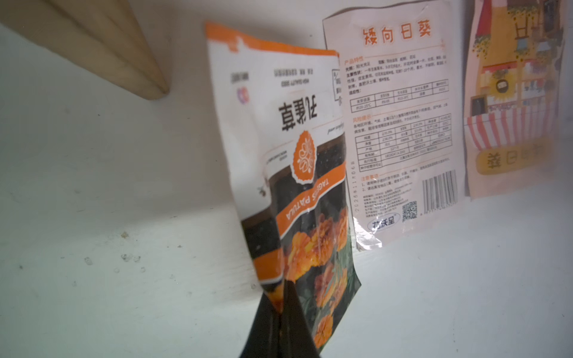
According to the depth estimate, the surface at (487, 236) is 0.197 m from the camera.
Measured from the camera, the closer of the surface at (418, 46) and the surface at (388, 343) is the surface at (418, 46).
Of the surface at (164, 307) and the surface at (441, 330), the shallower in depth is the surface at (164, 307).
